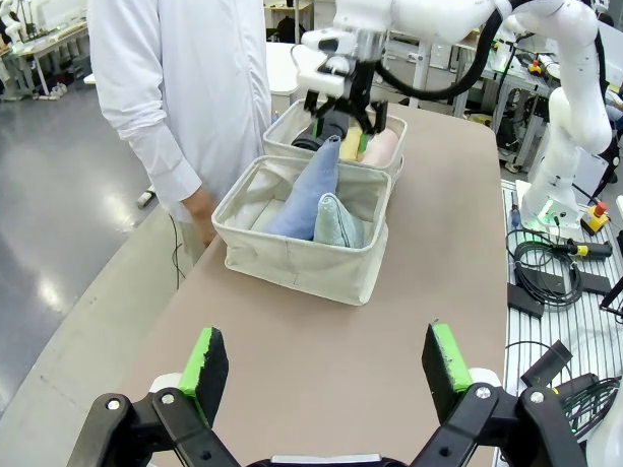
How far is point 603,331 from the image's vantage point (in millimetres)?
718

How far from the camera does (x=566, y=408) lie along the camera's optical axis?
55.6 centimetres

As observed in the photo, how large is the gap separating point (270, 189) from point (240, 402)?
44.0 cm

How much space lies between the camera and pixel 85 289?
1.688 metres

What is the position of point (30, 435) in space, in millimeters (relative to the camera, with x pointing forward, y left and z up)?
(1101, 1253, -892)

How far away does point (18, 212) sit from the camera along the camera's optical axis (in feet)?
6.958

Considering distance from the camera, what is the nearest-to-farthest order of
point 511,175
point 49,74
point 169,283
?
point 169,283, point 511,175, point 49,74

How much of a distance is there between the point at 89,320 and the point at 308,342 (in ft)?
4.878

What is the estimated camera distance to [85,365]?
138.4 cm

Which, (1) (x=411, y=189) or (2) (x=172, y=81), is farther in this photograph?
(1) (x=411, y=189)

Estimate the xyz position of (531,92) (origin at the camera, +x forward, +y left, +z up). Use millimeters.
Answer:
(2248, -1623, 1049)

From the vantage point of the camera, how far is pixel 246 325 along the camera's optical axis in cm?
60.1

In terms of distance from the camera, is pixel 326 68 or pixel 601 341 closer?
pixel 326 68

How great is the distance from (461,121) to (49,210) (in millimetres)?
2573

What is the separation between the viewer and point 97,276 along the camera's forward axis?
1.749 meters

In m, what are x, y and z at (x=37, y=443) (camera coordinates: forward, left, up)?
(1.080, 1.203, -0.910)

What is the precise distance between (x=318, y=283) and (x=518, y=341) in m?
0.493

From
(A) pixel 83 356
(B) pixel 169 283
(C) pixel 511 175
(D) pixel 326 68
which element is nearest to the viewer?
(D) pixel 326 68

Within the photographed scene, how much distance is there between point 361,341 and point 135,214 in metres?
1.935

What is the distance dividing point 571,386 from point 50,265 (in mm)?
2430

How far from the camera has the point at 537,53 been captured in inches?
77.94

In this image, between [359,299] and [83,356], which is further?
[83,356]

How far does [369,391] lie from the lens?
521mm
